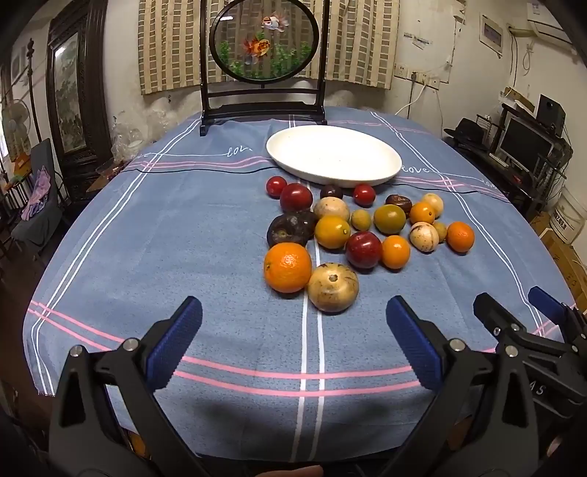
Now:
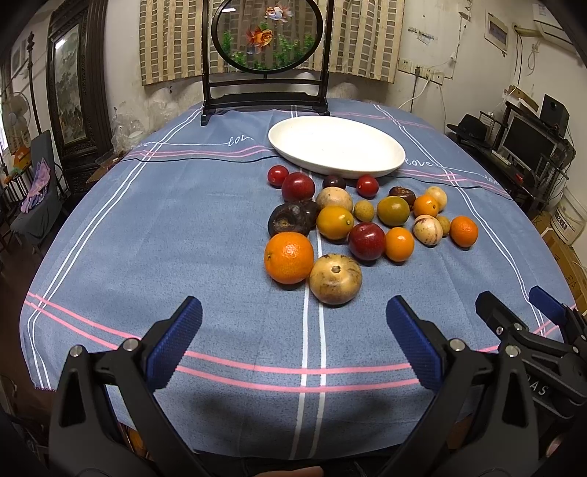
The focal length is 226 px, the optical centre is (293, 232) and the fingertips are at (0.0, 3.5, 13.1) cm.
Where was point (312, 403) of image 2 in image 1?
[311, 407]
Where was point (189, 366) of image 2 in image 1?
[192, 372]
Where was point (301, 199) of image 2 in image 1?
[299, 209]
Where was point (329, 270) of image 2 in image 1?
[326, 279]
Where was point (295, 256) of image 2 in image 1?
[293, 266]
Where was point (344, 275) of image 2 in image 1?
[341, 284]
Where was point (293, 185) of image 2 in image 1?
[291, 195]
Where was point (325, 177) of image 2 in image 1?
[323, 186]
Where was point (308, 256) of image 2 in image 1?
[306, 266]
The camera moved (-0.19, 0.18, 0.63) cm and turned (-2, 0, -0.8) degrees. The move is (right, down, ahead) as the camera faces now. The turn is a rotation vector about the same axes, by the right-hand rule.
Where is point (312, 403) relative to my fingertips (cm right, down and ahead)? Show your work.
Match in image 1: (311, 407)
Lens distortion: too large to triangulate
Depth: about 11.8 cm
Right of the camera: about 1.3 cm
Down from the camera: about 11.3 cm
From the fingertips = (right, down, depth) - fingertips = (1.3, 11.3, 11.8) - (0.0, 3.5, 13.1) = (1.3, 7.8, -1.3) cm
Between the fingers? no
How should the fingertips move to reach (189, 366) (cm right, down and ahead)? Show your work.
Match in image 1: (192, 372)
Lens distortion: too large to triangulate
Depth: about 13.2 cm
Right of the camera: about -7.6 cm
Down from the camera: about 9.8 cm
From the fingertips = (right, down, depth) - fingertips = (-7.6, 9.8, 13.2) - (0.0, 3.5, 13.1) = (-7.6, 6.3, 0.1) cm
Between the fingers? no
